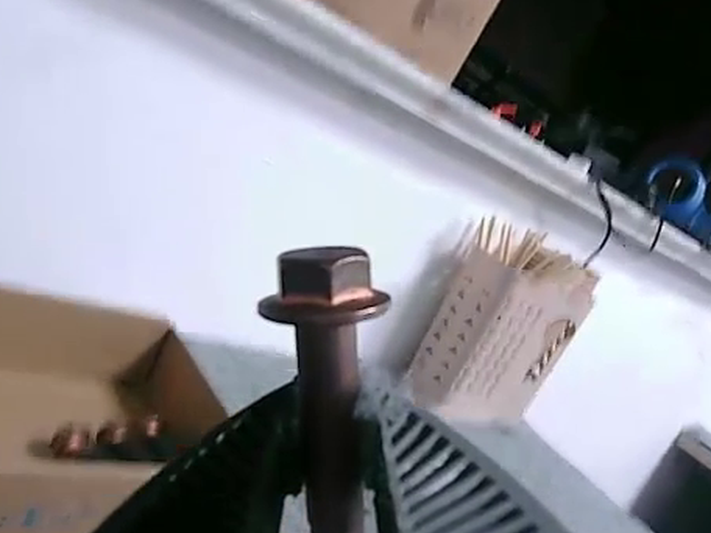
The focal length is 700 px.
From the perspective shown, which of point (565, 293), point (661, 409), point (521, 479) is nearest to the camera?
point (521, 479)

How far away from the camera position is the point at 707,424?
48.86 inches

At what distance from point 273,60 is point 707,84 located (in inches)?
45.04

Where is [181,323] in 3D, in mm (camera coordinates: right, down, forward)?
(-137, 45, 550)

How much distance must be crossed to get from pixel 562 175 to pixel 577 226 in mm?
96

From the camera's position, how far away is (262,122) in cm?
51.3

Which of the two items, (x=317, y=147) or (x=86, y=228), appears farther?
(x=317, y=147)

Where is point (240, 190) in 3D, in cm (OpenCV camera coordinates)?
(-8.6, -5.7, 52.9)

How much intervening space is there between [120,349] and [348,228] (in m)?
0.240

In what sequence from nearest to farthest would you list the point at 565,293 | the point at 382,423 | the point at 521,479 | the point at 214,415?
1. the point at 382,423
2. the point at 214,415
3. the point at 521,479
4. the point at 565,293

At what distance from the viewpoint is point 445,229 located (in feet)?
2.199

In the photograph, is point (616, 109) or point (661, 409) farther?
point (616, 109)

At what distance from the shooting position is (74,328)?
403 mm

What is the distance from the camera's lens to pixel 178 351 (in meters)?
0.422

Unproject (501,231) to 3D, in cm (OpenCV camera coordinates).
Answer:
(14.8, -3.6, 71.7)

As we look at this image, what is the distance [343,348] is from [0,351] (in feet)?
1.083

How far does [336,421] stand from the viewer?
0.120 metres

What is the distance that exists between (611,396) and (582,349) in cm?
15.3

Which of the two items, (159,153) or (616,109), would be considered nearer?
(159,153)

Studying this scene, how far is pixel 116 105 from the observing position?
0.451 m

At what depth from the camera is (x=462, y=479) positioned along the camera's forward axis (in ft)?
0.336

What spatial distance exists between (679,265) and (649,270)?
6.1 centimetres

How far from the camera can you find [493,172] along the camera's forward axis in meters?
0.671
